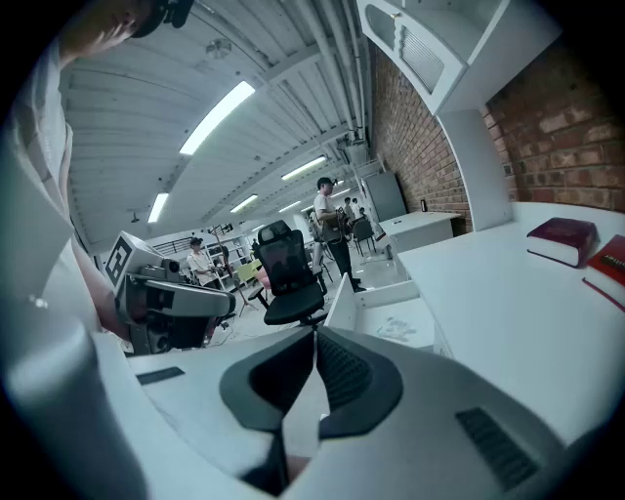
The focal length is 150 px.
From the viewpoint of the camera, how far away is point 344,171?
420.4cm

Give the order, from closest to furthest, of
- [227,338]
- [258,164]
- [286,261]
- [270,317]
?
1. [270,317]
2. [286,261]
3. [227,338]
4. [258,164]

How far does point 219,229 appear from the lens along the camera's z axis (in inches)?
180.79

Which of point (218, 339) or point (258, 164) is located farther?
point (258, 164)

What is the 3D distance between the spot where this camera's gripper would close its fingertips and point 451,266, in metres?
0.455

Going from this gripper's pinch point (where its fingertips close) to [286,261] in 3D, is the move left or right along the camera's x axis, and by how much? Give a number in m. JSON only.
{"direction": "left", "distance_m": 0.272}

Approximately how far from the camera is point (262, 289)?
1.253 m

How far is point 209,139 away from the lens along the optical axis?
5.615 feet

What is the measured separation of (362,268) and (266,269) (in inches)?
72.94

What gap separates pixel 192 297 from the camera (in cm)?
12.1

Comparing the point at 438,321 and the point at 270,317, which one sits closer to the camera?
the point at 438,321

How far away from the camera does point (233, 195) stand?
3841 millimetres

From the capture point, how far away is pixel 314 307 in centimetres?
108.1

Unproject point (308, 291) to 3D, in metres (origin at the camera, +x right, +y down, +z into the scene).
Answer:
(-0.061, 0.355, 1.349)

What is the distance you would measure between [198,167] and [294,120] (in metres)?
2.026

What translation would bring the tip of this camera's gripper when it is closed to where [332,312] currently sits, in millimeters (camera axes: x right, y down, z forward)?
(57, 115, 291)

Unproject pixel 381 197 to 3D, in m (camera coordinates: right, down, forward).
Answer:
(1.151, -0.964, 2.328)

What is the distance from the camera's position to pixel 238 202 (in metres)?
4.250

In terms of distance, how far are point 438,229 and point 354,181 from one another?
3.822 metres

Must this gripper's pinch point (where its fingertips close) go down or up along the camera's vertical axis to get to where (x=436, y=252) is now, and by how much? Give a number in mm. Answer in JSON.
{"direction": "up", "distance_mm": 57}

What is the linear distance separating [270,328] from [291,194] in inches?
158.38

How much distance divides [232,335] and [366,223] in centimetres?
333.7

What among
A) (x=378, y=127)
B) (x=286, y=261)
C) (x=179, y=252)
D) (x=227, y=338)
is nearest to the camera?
(x=286, y=261)

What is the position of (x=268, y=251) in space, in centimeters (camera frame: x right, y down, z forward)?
(-47.1, -2.0, 145.2)

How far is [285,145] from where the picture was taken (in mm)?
2786

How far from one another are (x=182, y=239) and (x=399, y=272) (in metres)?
5.860

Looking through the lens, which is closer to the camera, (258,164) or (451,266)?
(451,266)
